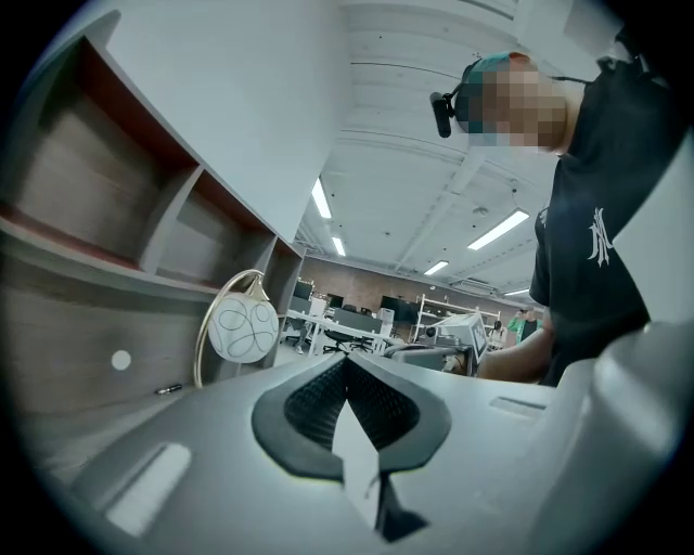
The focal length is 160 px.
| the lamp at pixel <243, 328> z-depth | 0.23 m |
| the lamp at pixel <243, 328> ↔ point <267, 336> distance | 0.05 m |
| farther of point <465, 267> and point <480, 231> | point <465, 267> |
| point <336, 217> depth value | 3.62 m |
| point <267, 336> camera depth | 0.26 m |
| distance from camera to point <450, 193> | 1.76 m |
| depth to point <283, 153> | 0.59 m |
